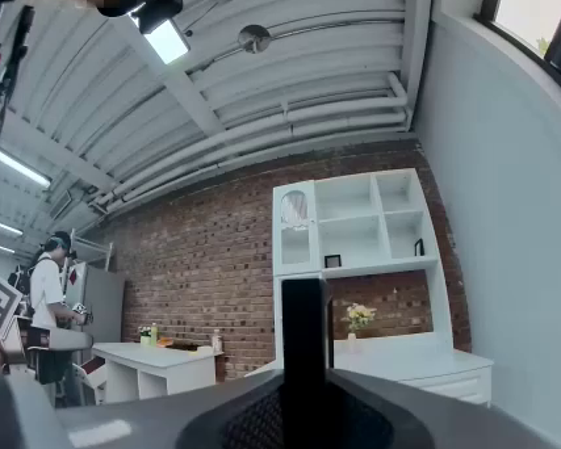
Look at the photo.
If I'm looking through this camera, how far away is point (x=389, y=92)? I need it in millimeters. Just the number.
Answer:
1621
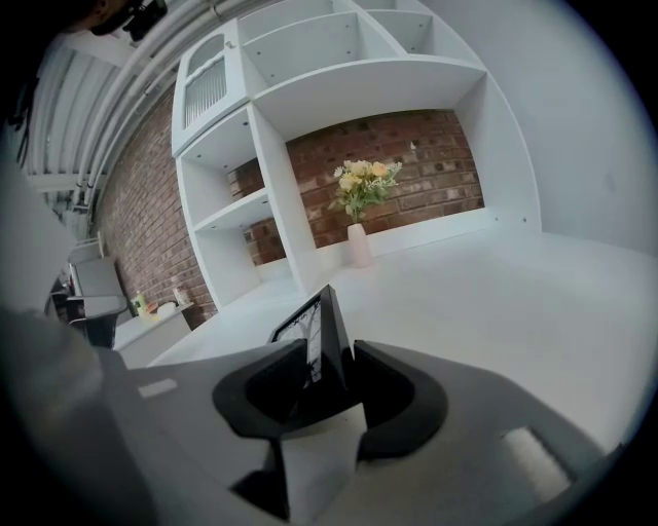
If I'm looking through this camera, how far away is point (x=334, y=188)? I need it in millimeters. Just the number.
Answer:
562
